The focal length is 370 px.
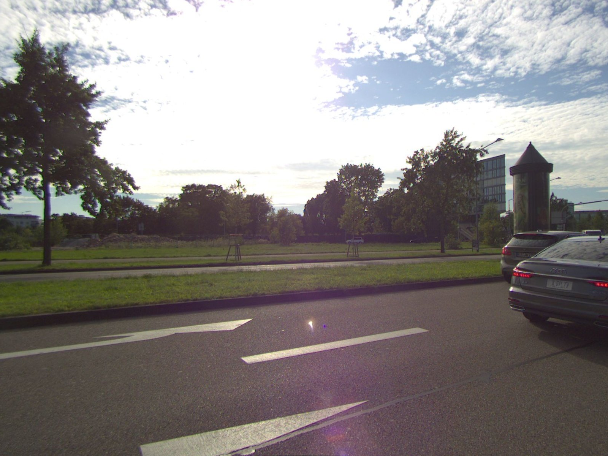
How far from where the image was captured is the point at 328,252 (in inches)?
1224

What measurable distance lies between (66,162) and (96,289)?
11896 mm

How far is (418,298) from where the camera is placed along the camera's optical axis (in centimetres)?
820

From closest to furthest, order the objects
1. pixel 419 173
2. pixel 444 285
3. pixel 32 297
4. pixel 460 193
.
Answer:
pixel 32 297, pixel 444 285, pixel 419 173, pixel 460 193

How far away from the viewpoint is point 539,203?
16.6 metres

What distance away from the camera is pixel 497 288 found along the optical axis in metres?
5.75

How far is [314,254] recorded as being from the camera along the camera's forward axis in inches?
1114

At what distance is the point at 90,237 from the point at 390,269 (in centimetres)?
6652

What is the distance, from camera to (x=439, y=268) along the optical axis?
12252 mm

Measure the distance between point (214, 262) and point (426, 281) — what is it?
1407 cm

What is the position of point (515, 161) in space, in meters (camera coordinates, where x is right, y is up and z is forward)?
(9.68, 2.93, 17.15)

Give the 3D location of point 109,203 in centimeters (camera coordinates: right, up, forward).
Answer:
(-1048, 123, 2014)

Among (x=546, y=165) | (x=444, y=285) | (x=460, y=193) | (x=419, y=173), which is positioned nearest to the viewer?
(x=444, y=285)

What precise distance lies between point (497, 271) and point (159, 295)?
589cm

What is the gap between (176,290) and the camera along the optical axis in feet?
25.1

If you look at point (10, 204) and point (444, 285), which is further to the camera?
point (10, 204)

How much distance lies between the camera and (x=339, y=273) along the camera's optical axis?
1100cm

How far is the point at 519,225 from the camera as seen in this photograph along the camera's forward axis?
666 inches

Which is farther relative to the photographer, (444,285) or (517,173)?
(517,173)

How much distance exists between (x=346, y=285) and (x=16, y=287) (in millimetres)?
6898

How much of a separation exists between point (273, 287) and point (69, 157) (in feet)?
45.6

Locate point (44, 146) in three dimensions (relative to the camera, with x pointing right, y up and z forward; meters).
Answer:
(-12.91, 3.91, 18.64)

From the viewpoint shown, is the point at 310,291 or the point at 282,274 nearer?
the point at 310,291
